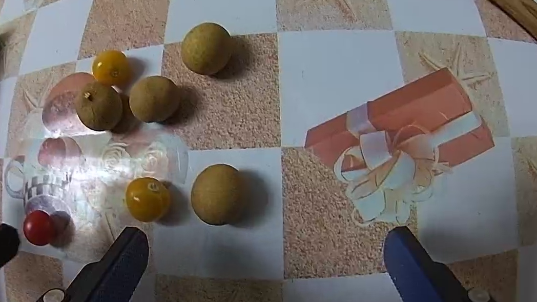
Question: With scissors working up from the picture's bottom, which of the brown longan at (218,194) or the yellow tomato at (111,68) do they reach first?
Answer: the brown longan

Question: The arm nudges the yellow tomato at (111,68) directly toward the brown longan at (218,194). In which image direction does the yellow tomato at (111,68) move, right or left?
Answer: right

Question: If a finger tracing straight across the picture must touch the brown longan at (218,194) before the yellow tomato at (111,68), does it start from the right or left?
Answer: right

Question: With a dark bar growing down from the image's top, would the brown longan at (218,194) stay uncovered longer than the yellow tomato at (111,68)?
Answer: yes

